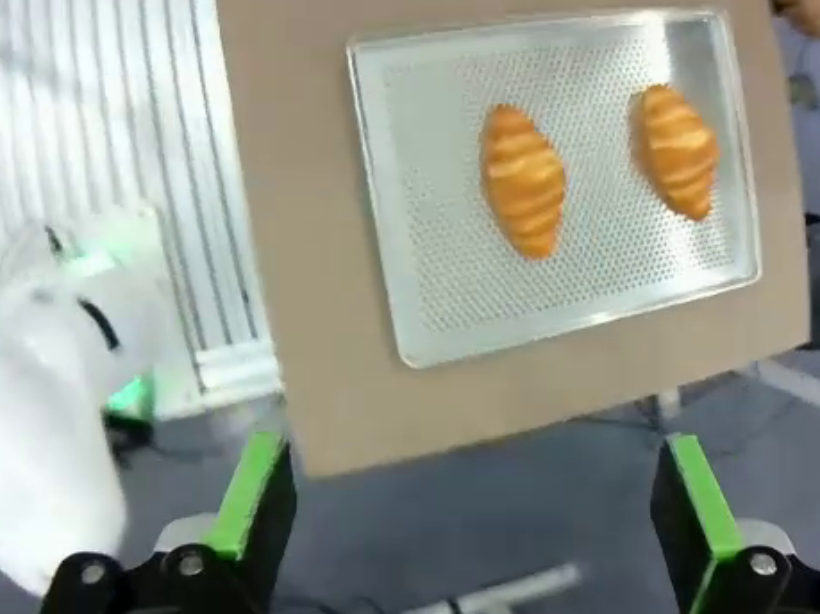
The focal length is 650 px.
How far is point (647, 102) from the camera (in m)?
0.614
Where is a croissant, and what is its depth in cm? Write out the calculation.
Position in the image: (522, 170)
Edge pixels: (523, 115), (523, 256)
Size in pixels = 256 - 115 = 141 px
True size ≈ 12.9 cm
Depth = focal length · true size / size in pixels = 650 · 12.9 / 141 = 59.5 cm
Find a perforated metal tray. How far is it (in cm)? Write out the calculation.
Position in the image: (467, 298)
Edge pixels: (536, 19), (584, 326)
Size in pixels = √((584 - 536)² + (326 - 19)²) = 311 px
True size ≈ 30.6 cm
Depth = focal length · true size / size in pixels = 650 · 30.6 / 311 = 64.0 cm
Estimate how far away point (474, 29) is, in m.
0.582
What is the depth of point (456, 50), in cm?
58.3
